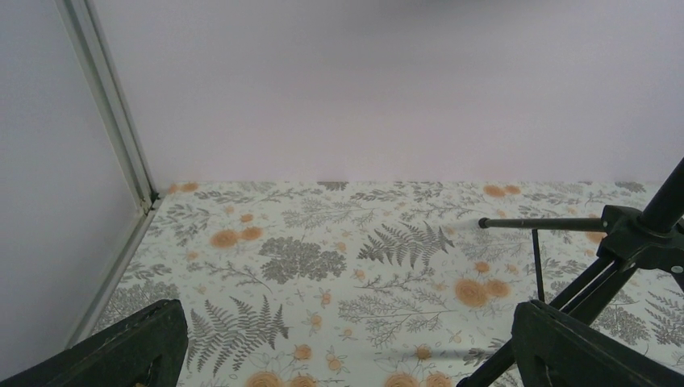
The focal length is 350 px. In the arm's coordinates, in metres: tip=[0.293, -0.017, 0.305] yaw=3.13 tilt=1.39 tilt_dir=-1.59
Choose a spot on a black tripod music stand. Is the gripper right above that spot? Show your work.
Black tripod music stand: at (642, 243)
Spot straight below the gripper: below the image
Gap right in the image ≈ 0.207 m
Gap up in the image ≈ 0.117 m
Image right, in the arm's axes = (cos(yaw), sin(yaw)) = (cos(3.13), sin(3.13)) = (-1.000, 0.012)
Image up, in the arm's axes = (-sin(yaw), cos(yaw)) = (-0.012, -1.000)
Move = gap right * image right + gap up * image up = 0.207 * (-1.000, 0.012) + 0.117 * (-0.012, -1.000) = (-0.208, -0.115) m
Goal = tip + move = (0.293, -0.017) + (-0.208, -0.115) = (0.085, -0.132) m
Length of the move = sqrt((-0.208)^2 + (-0.115)^2) = 0.238 m
Lined up (within 0.02 m)? 0.238 >= 0.02, so no
